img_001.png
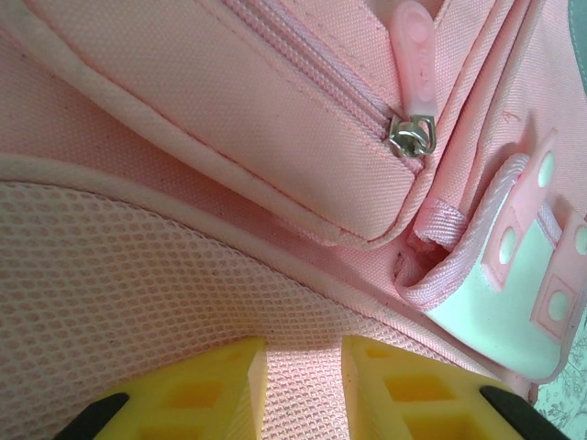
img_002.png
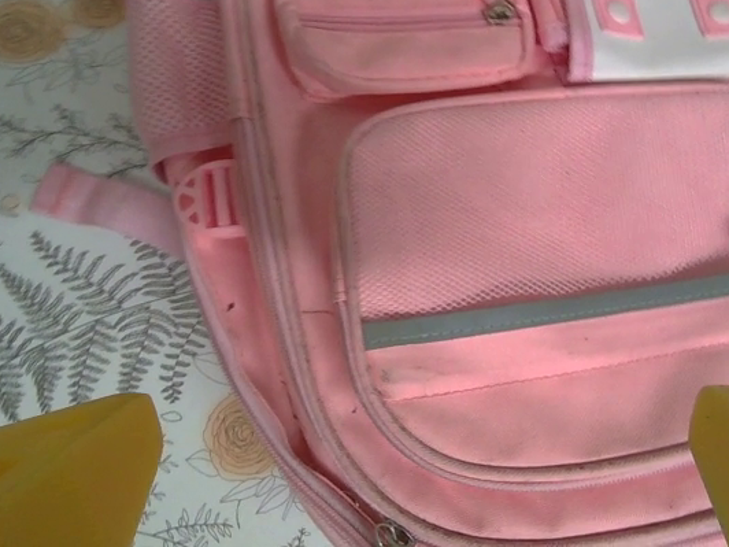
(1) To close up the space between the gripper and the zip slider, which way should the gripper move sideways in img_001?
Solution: right
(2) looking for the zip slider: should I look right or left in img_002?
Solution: right
